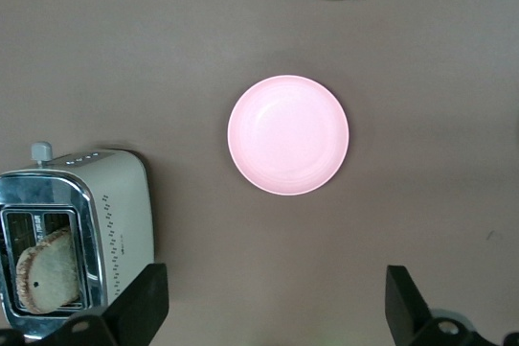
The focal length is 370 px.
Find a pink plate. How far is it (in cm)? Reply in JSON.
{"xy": [287, 133], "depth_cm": 62.9}
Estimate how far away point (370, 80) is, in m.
0.61
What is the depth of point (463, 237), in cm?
65.2
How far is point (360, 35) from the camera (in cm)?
60.0
